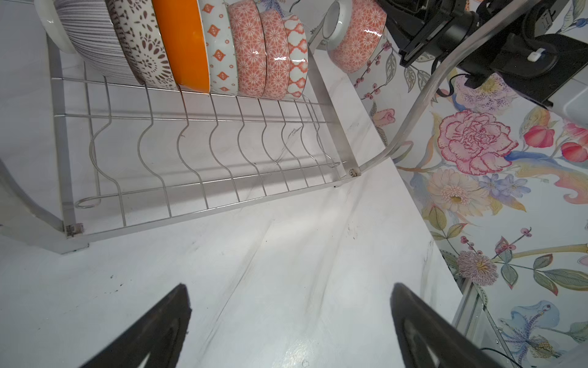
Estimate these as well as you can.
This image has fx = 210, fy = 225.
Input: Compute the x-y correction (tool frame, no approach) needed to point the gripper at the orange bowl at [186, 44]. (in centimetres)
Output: 10.6 left, 10.8 up
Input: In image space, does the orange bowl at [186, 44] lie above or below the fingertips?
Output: above
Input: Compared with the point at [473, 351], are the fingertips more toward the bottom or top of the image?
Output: top
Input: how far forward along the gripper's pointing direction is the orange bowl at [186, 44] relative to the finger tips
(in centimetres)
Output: 19.0
